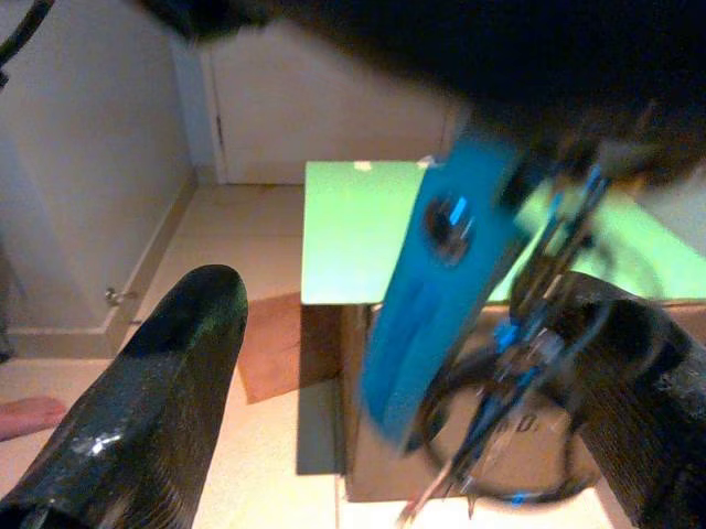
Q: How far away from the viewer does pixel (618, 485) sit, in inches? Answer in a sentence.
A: Relative to the camera, pixel (618, 485) sits at a depth of 2.9 in.
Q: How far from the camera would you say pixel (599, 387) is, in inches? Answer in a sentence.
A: In this image, the depth of pixel (599, 387) is roughly 3.0 in.
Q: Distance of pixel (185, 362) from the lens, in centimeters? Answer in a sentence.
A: The estimated depth of pixel (185, 362) from the camera is 6.8 cm.
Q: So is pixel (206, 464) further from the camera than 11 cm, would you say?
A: No
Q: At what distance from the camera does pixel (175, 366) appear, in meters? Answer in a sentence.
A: Relative to the camera, pixel (175, 366) sits at a depth of 0.066 m.
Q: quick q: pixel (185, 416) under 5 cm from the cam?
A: No
